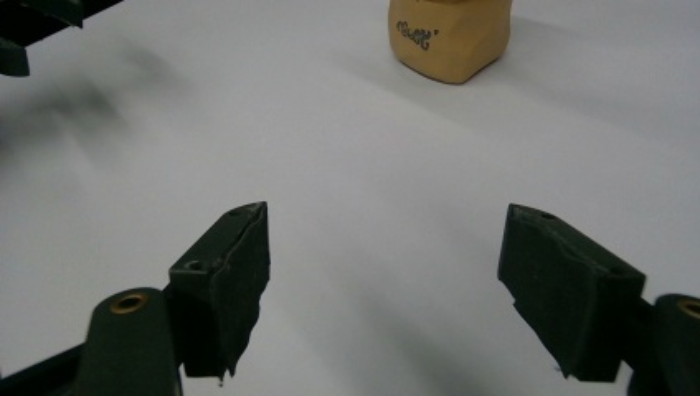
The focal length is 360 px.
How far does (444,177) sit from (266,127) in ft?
0.44

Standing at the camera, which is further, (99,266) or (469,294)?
(99,266)

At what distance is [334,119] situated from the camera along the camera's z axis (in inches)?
9.94

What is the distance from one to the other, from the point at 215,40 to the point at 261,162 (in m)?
0.20

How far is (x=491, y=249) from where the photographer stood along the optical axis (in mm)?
172

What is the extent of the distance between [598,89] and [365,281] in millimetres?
187

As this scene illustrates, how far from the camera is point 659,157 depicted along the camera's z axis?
18.4 cm

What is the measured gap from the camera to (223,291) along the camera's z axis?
0.227 ft

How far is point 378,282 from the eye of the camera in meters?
0.17

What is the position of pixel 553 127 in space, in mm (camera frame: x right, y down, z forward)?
(120, -41, 209)

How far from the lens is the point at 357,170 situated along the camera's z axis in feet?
0.72

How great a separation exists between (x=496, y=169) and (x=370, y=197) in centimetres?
7.1

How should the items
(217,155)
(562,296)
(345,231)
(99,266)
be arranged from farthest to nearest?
1. (217,155)
2. (99,266)
3. (345,231)
4. (562,296)

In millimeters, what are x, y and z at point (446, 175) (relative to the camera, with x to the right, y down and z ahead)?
(55, -12, 203)

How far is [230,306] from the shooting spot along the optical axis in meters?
0.07

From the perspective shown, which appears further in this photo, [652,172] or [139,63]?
[139,63]

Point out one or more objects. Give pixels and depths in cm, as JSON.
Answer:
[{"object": "holder", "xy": [449, 37], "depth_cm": 22.3}]

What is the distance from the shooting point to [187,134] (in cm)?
27.7
